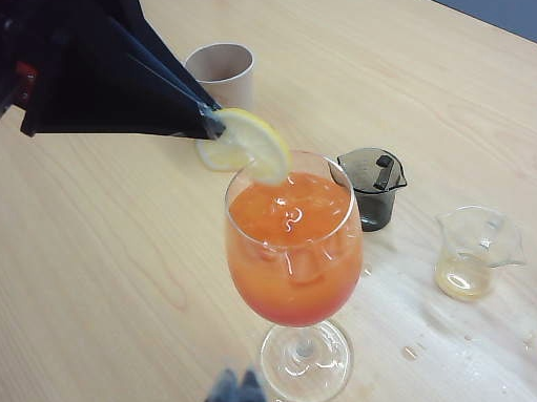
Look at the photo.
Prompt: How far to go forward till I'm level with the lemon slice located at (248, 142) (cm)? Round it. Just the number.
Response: 15

